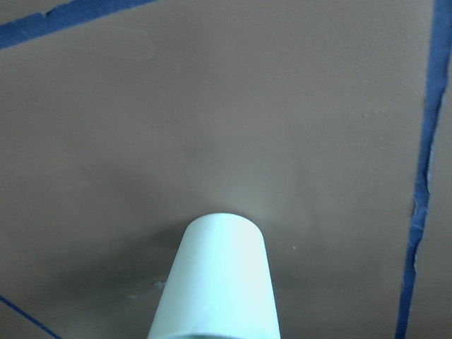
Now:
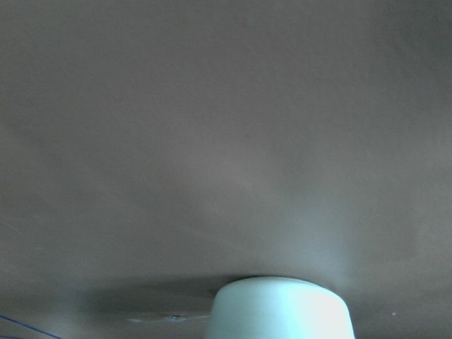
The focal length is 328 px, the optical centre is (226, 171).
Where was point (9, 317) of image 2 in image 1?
[35, 316]
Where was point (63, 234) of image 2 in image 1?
[91, 199]
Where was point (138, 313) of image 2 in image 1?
[135, 284]
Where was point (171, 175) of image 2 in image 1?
[145, 147]
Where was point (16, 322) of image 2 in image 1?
[38, 324]
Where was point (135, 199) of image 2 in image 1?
[129, 165]
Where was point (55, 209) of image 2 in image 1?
[89, 178]
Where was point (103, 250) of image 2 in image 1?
[112, 210]
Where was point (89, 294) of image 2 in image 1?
[101, 263]
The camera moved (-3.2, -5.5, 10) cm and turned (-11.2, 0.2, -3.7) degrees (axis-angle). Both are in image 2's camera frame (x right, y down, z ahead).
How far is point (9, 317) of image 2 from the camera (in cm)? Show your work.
In image 1: (35, 316)
Lens distortion: small
Corrected for the turn = (35, 316) rotated by (11.2, -0.2, 3.7) degrees = (38, 233)
Disparity in y = 233 - 317 = -84 px
Pixels from centre = 233 - 171 = 62 px
Depth = (focal length * move down - pixels from centre * move ahead) / disparity = (328 * (-5.5) - 62 * 10) / (-84) = (-1804 - 620) / (-84) = -2424 / (-84) = 28.9 cm
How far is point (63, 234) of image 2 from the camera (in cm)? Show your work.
In image 1: (91, 199)
Lens distortion: small
Corrected for the turn = (91, 199) rotated by (11.2, -0.2, 3.7) degrees = (90, 126)
Disparity in y = 126 - 234 = -108 px
Pixels from centre = 126 - 171 = -45 px
Depth = (focal length * move down - pixels from centre * move ahead) / disparity = (328 * (-5.5) - (-45) * 10) / (-108) = (-1804 - (-450)) / (-108) = -1354 / (-108) = 12.5 cm
